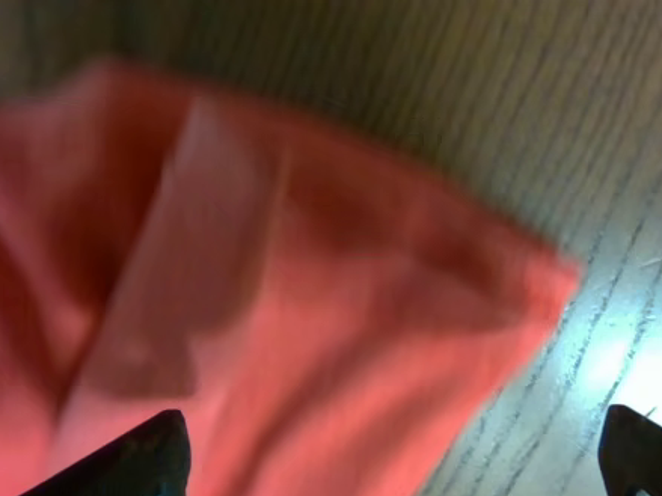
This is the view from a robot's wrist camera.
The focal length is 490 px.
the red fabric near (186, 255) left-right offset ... left 6 cm
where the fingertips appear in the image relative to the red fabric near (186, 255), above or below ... below
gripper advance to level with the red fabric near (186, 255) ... 5 cm
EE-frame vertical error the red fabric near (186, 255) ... up 2 cm
